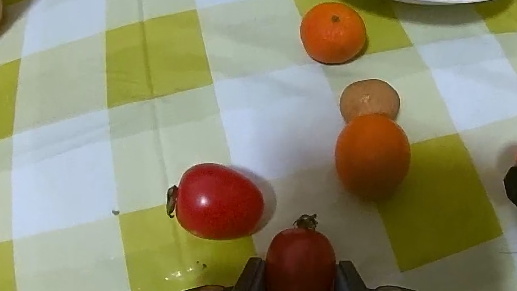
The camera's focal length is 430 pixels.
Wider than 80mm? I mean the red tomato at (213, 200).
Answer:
No
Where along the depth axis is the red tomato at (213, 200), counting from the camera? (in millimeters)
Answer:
157mm
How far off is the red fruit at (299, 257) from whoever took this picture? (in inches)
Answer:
5.7in
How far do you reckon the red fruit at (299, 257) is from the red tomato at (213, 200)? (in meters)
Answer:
0.039m
